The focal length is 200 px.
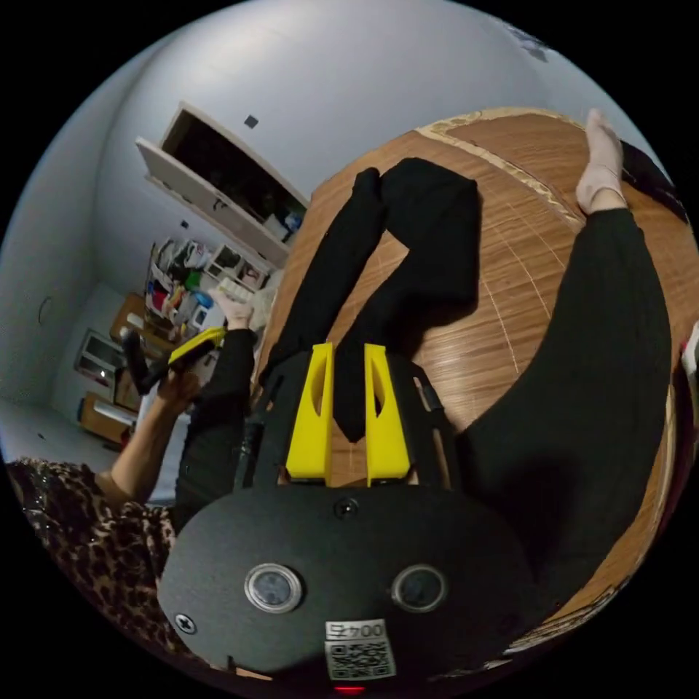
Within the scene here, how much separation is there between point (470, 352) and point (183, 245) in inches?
147.74

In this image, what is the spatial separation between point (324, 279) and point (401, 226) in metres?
0.262

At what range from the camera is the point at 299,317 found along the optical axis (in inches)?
22.17

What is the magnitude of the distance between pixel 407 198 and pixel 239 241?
295.7cm

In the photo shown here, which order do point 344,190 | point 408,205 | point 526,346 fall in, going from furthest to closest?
point 344,190 → point 408,205 → point 526,346

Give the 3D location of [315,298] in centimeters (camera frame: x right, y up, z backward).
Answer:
(-10.2, 15.5, -54.7)

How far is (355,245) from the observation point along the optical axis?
1.775ft

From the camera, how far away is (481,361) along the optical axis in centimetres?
27.1

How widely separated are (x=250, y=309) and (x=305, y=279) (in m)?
0.588

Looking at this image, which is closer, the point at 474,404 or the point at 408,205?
the point at 474,404

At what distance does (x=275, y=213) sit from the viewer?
3.171 metres

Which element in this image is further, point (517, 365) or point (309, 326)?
point (309, 326)

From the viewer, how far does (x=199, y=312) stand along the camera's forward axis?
8.163ft

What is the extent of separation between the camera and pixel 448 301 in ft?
1.040

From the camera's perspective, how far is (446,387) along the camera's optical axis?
0.291 metres

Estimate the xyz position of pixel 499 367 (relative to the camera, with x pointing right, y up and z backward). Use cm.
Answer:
(21.3, -1.8, -25.1)

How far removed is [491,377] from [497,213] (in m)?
0.377

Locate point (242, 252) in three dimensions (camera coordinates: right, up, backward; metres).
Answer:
(-1.696, 1.586, -2.663)

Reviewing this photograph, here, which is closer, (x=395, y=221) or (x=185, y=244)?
(x=395, y=221)

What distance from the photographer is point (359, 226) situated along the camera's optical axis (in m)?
0.557

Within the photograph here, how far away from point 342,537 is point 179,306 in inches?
135.07

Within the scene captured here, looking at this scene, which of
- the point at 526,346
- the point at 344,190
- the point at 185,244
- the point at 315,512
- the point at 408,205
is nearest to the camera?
the point at 315,512

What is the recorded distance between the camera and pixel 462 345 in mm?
298
